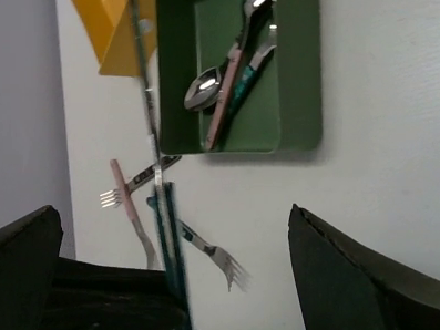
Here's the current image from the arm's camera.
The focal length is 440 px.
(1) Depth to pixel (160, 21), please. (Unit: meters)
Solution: Looks like 0.498 m.
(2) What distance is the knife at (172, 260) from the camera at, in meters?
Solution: Around 0.181 m.
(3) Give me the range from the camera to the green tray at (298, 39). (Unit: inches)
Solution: Depth: 14.8 in.
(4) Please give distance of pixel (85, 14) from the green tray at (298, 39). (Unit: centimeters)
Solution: I'd say 42.6 cm.
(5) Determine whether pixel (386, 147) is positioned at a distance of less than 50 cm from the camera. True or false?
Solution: True.
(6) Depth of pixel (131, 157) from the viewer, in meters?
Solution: I'd say 0.670 m.
